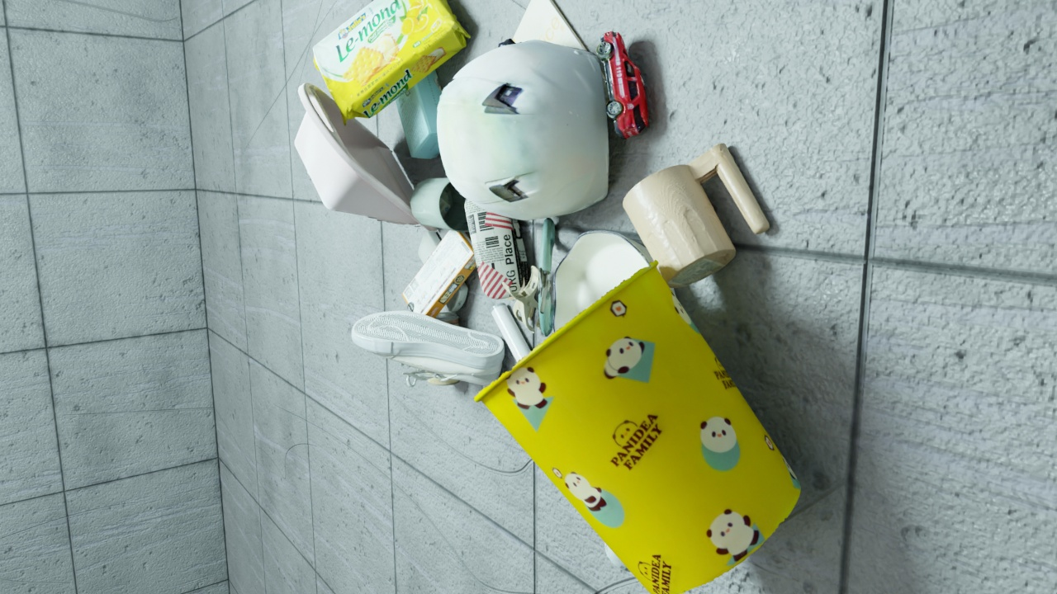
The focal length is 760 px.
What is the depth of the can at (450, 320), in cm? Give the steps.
Edges: (452, 311), (442, 385)
Physical span ≈ 12.6 cm
Apparent span = sqrt((452 - 442)^2 + (385 - 311)^2) = 75 px
Distance = focal length * physical span / apparent span = 760 * 12.6 / 75 = 127.7 cm
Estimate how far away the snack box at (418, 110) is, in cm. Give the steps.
Edges: (431, 72), (428, 159)
Physical span ≈ 14.3 cm
Apparent span = sqrt((431 - 428)^2 + (159 - 72)^2) = 87 px
Distance = focal length * physical span / apparent span = 760 * 14.3 / 87 = 124.9 cm
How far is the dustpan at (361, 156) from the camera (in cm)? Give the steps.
Edges: (301, 121), (419, 223)
Physical span ≈ 25.1 cm
Apparent span = sqrt((419 - 301)^2 + (223 - 121)^2) = 156 px
Distance = focal length * physical span / apparent span = 760 * 25.1 / 156 = 122.3 cm
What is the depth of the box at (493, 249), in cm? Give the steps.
Edges: (470, 201), (493, 298)
Physical span ≈ 14.3 cm
Apparent span = sqrt((493 - 470)^2 + (298 - 201)^2) = 100 px
Distance = focal length * physical span / apparent span = 760 * 14.3 / 100 = 108.7 cm
